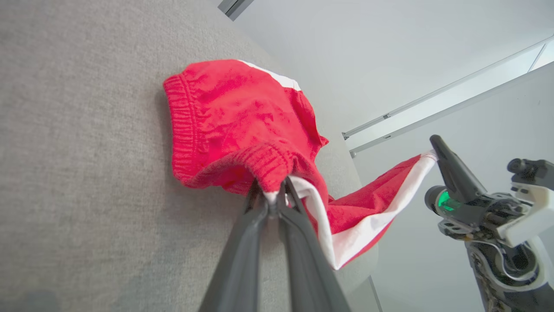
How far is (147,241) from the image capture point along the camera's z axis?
12.7 centimetres

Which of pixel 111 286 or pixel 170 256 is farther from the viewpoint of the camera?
pixel 170 256

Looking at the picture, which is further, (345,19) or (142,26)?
(345,19)

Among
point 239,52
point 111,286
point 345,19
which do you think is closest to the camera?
point 111,286

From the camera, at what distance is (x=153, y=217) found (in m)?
0.134

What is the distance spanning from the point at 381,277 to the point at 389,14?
0.951 meters

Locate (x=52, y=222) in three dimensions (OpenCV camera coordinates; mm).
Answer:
(-107, 34, 96)

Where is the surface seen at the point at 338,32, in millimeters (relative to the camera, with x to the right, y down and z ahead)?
(193, -360, 631)

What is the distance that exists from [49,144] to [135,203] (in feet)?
0.174

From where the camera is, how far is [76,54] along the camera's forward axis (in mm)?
126

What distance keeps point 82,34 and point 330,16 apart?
61.8cm

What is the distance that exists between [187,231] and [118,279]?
46 mm

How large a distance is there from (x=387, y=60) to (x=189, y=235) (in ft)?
2.782

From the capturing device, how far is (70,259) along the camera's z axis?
0.319ft

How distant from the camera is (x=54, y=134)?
0.347 feet

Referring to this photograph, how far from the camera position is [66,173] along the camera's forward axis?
0.347 feet

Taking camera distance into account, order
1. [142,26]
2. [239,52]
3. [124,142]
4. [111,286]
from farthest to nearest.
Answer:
[239,52] → [142,26] → [124,142] → [111,286]

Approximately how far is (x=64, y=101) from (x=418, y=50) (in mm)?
927

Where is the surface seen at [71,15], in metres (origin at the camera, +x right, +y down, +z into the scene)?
(-0.133, -0.089, 0.130)

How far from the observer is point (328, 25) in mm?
612

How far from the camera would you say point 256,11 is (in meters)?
0.545

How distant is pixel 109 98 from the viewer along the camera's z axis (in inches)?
5.29

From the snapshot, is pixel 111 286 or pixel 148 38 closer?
pixel 111 286
